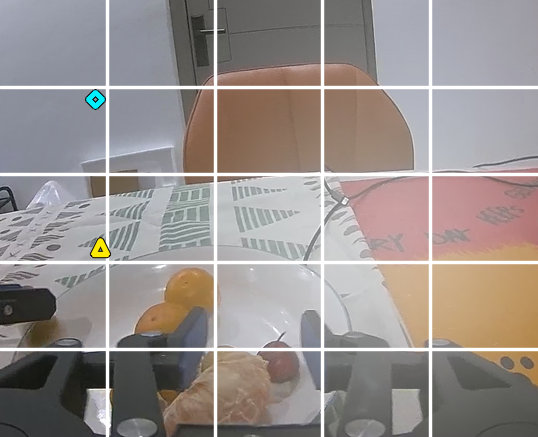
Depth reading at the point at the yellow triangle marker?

40.7 cm

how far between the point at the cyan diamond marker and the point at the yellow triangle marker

149.1 cm

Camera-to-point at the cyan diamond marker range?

162.6 cm

